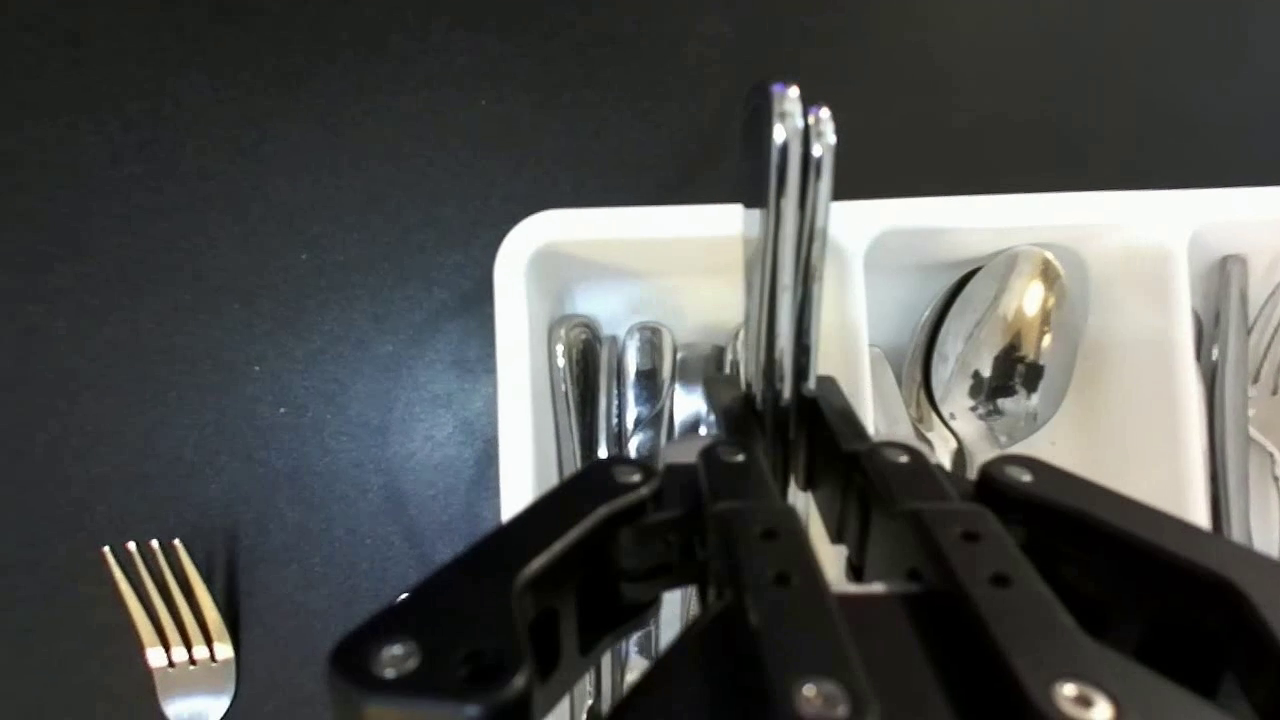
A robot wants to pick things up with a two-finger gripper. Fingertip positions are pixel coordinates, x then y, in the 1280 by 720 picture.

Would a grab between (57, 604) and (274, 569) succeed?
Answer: Yes

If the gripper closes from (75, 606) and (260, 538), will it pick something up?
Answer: Yes

